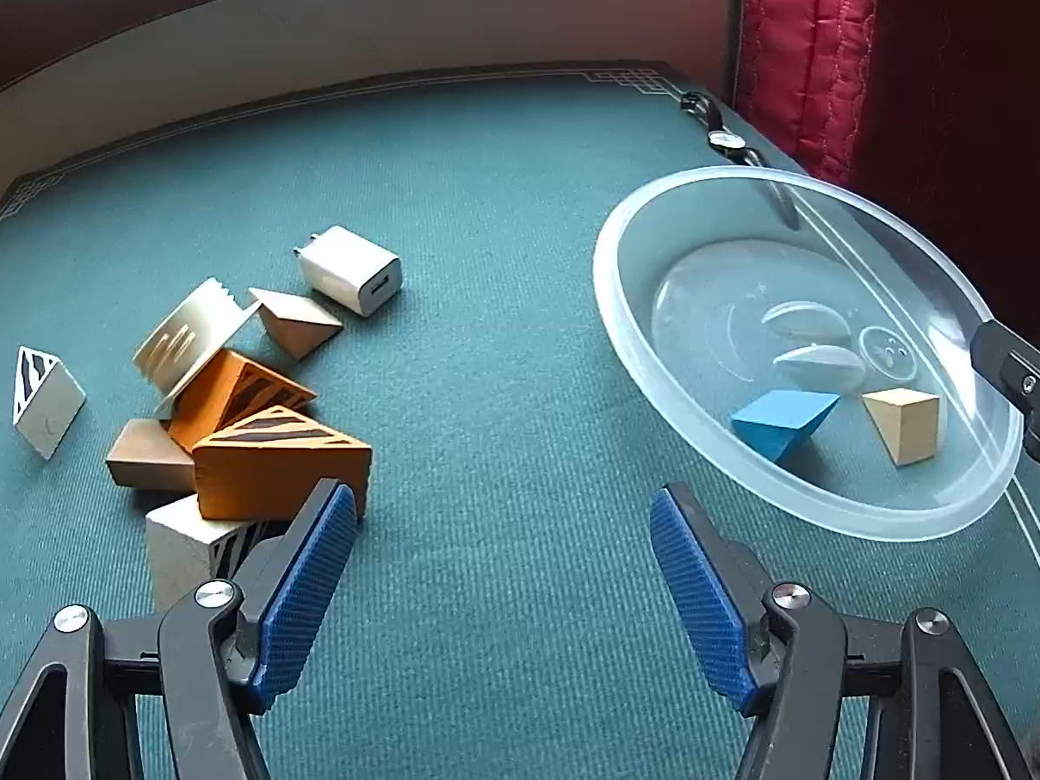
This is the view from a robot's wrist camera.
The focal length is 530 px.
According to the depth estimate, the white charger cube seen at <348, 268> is 23 centimeters from the camera.
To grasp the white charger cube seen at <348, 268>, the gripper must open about 3 centimeters.
